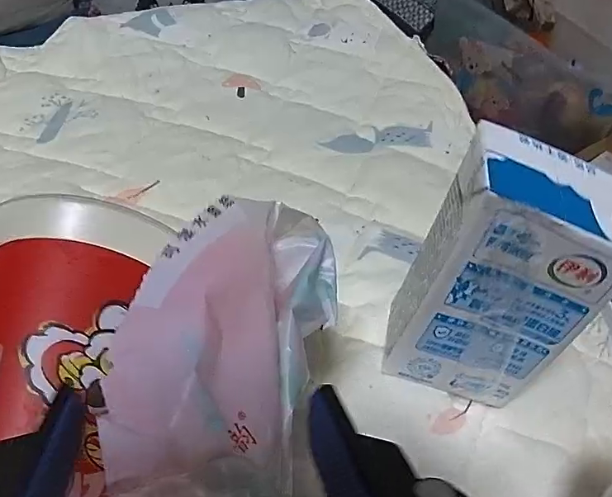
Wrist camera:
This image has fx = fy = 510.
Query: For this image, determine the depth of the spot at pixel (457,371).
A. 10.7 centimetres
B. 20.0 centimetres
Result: B
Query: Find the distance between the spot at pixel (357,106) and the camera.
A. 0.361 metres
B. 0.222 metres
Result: A
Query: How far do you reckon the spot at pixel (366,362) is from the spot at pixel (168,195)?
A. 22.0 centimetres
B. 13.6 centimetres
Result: B
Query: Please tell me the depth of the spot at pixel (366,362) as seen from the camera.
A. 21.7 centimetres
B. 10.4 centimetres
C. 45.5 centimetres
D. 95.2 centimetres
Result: A
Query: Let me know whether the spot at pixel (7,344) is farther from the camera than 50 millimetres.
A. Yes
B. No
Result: A
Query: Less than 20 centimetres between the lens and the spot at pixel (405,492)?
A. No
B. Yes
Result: B
